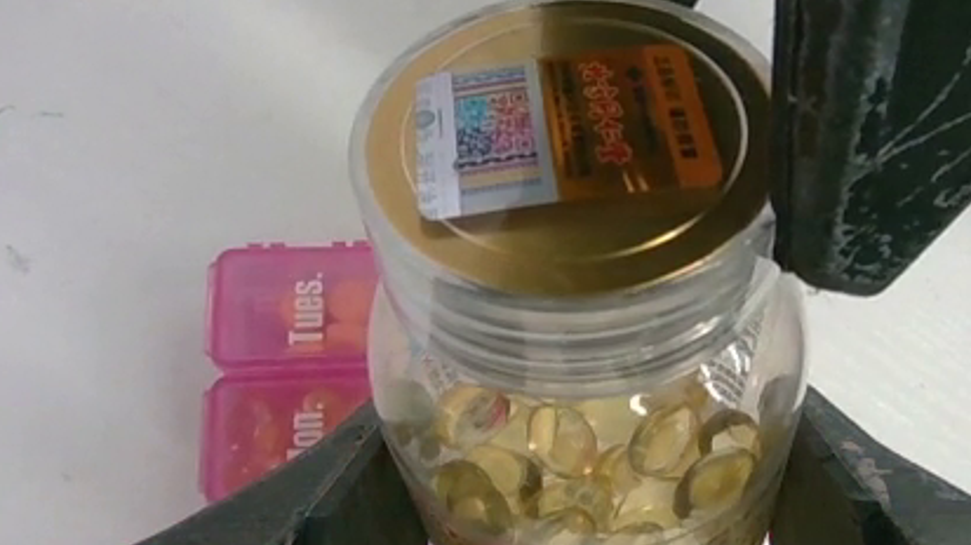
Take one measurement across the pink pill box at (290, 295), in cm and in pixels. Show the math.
True size ≈ 2.7 cm
Opposite edges: (290, 246), (292, 366)
Size in pixels = sqrt((292 - 290)^2 + (366 - 246)^2) = 120 px
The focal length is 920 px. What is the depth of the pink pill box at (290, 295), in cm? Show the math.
Depth = focal length * true size / size in pixels = 920 * 2.7 / 120 = 20.7 cm
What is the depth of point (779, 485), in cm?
11.7
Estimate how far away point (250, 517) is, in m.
0.089
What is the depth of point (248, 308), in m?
0.193
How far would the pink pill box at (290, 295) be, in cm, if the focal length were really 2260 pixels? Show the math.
Depth = focal length * true size / size in pixels = 2260 * 2.7 / 120 = 50.9 cm
